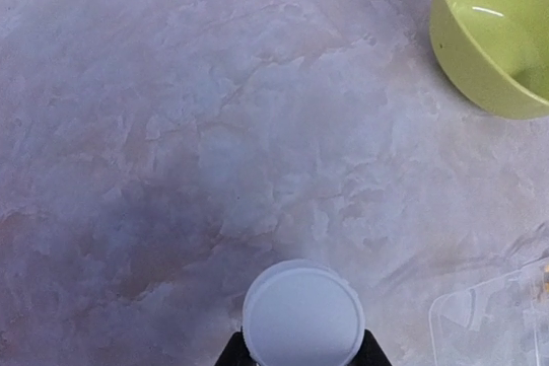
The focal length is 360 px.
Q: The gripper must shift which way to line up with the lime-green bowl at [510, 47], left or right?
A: Right, I think.
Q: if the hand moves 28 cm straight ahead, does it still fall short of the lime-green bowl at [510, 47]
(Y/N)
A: N
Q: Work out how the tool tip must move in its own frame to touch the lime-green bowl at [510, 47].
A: Move the gripper 14.3 cm right, 7.2 cm up and 15.3 cm forward.
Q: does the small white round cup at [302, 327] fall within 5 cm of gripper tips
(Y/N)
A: Y
